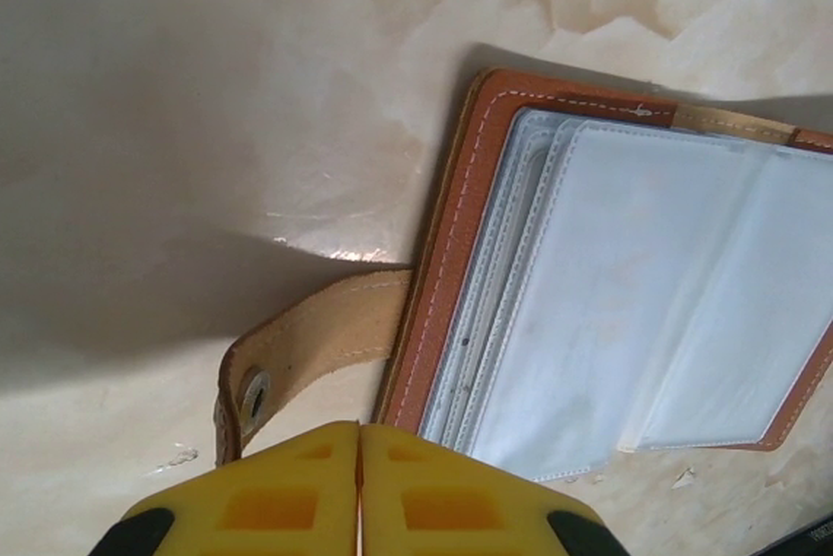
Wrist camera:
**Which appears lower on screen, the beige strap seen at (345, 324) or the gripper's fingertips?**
The gripper's fingertips

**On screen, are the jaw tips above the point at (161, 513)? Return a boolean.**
True

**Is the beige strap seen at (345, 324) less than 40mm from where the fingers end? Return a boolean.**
True

